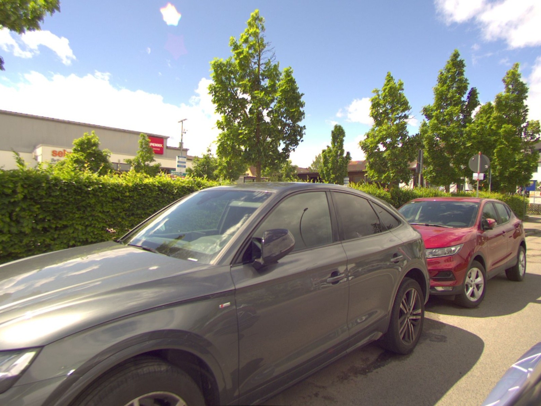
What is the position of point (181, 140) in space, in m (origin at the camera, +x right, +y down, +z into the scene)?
(-7.04, -4.72, 26.10)

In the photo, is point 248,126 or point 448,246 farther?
point 248,126

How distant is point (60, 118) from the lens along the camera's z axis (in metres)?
34.9

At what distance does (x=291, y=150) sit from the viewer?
29.0 feet

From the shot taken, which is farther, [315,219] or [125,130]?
[125,130]

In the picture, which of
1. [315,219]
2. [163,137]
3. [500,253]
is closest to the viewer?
[315,219]

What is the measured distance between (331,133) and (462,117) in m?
24.9

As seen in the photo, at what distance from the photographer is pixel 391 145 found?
1347 cm

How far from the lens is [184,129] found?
25.1 metres

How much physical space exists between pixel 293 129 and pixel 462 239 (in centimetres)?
477

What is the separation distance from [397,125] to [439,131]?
5.57m

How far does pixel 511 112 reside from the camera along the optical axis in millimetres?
23782

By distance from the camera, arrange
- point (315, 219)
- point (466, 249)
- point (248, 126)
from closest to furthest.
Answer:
point (315, 219)
point (466, 249)
point (248, 126)

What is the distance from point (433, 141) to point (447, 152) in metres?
1.64

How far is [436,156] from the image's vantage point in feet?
56.7

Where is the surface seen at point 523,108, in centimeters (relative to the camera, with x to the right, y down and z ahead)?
(1741, -624, 2400)

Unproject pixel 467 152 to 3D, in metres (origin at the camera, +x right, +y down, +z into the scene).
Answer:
(9.41, -2.33, 16.60)

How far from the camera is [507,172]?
931 inches

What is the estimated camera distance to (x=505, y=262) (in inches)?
231

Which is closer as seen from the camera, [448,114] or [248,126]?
[248,126]

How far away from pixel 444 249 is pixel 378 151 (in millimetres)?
9119

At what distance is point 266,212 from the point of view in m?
2.32

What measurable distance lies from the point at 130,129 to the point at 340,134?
84.9ft
